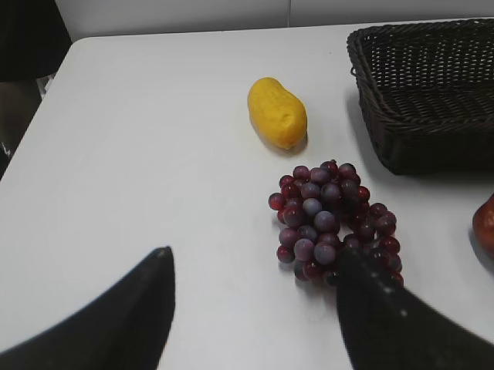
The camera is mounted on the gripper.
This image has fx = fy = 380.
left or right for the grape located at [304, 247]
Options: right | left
right
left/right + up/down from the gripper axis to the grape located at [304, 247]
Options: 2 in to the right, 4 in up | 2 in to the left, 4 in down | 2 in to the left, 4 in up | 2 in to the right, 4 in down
2 in to the right, 4 in down
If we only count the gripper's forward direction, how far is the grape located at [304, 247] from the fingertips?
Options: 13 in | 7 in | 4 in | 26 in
7 in
